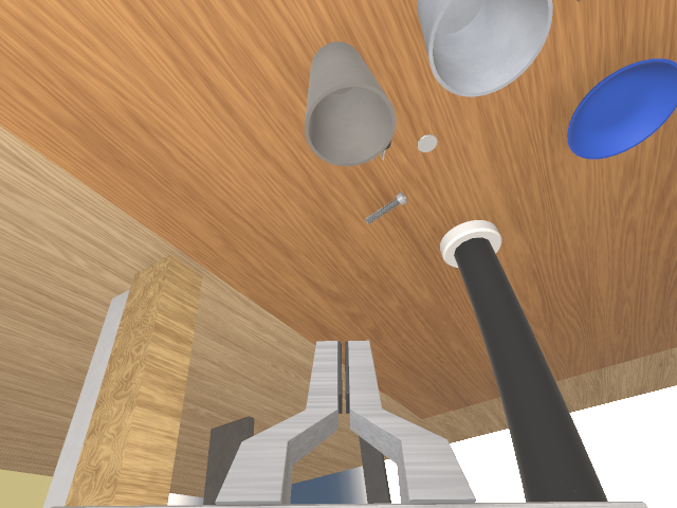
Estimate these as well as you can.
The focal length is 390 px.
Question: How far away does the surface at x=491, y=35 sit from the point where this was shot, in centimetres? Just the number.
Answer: 34.2

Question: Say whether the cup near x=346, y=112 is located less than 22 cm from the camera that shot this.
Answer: No.

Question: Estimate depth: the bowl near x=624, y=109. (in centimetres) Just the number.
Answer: 45.4

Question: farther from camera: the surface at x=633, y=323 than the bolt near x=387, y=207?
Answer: Yes.

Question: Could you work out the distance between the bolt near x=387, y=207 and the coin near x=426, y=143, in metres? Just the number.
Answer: 0.099

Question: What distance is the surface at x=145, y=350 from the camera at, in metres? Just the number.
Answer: 1.332

